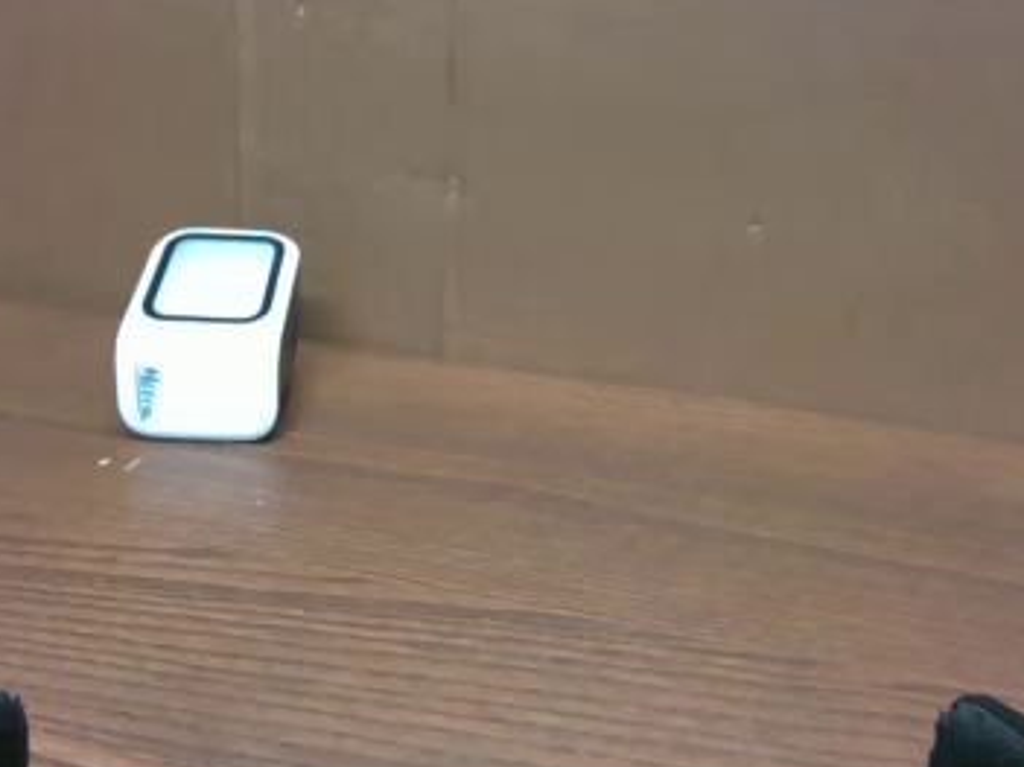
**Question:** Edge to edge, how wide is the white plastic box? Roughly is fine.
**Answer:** 9 centimeters

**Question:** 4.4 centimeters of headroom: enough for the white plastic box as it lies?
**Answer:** no

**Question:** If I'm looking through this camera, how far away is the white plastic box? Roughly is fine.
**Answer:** 51 centimeters

